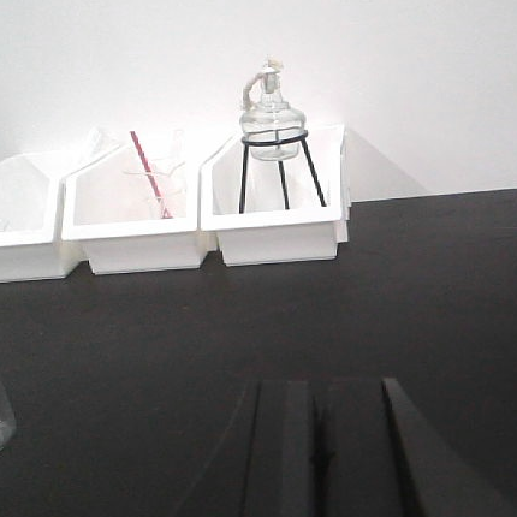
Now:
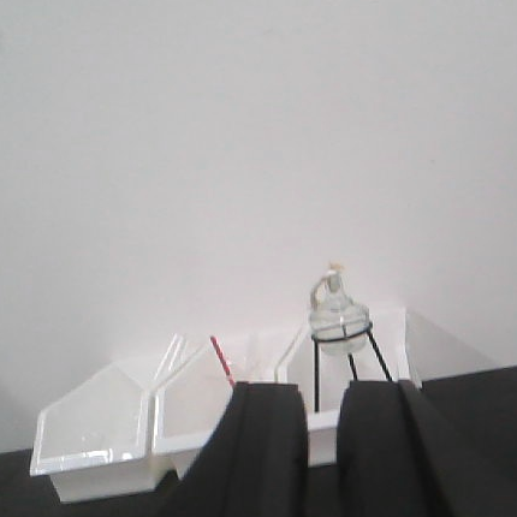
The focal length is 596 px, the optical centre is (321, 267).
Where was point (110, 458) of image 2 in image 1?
[13, 241]
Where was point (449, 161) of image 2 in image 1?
out of view
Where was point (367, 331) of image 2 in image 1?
[301, 139]
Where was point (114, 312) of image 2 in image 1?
[21, 92]
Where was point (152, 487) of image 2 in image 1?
[61, 275]
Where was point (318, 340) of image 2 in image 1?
[248, 144]
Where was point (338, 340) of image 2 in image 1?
[270, 145]
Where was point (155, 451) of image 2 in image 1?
[65, 238]
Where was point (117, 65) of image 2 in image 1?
out of view
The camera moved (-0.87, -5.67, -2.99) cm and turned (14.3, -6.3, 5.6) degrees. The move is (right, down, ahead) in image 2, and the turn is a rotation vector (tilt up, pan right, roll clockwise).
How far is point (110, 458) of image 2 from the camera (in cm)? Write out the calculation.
Same point in image 1: (13, 241)
Lens distortion: small
Without the rotation = (13, 241) rotated by (-14.3, 6.3, -5.6) degrees = (91, 416)
Disparity in y = 416 − 458 = -42 px
Pixels from centre = 416 − 267 = 149 px
Depth = (focal length × move down − pixels from centre × move ahead) / disparity = (596 × (-5.67) − 149 × (-2.99)) / (-42) = (-3379.32 − (-445.51)) / (-42) = -2933.81 / (-42) = 69.9 cm
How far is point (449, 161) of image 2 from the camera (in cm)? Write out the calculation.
Same point in image 1: out of view, so can't triangulate
Depth by eye ≈ 83.9 cm
